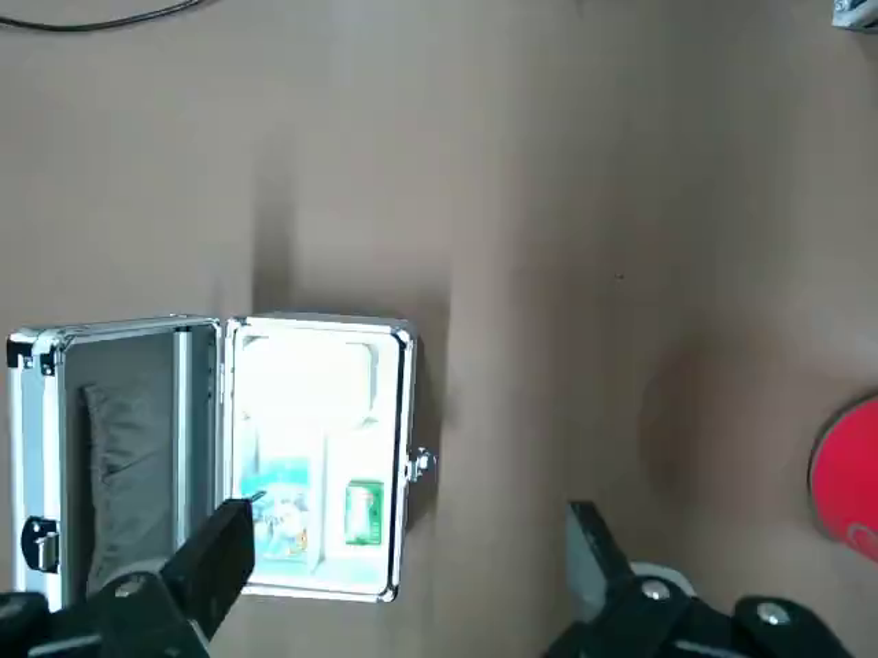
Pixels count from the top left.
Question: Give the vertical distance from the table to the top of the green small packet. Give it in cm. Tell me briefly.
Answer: Its top is 10.1 cm up.

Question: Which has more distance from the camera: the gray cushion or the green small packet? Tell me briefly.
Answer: The green small packet is the farther one.

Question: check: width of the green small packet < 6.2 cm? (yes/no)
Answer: yes

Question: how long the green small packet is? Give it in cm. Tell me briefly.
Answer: close to 6.2 cm

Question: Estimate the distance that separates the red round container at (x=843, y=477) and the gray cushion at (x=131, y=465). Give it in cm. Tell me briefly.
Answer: It comes to 65.7 cm.

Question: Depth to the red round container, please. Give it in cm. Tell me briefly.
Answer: 53.4 cm, roughly.

